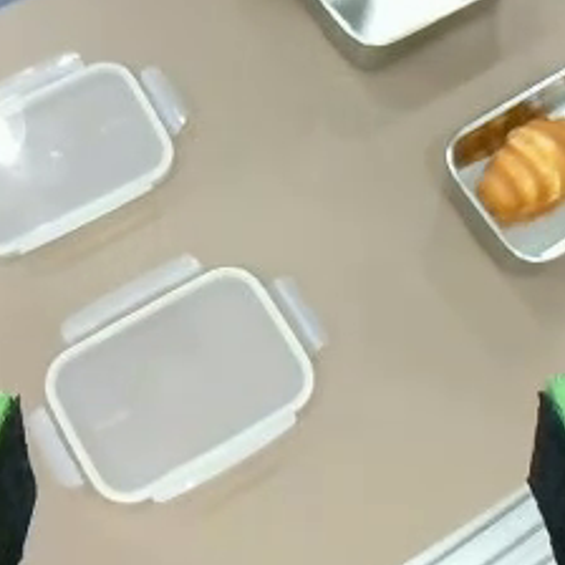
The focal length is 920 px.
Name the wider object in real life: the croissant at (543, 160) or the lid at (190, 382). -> The lid.
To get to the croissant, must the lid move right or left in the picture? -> Right.
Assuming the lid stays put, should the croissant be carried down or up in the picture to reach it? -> Down.
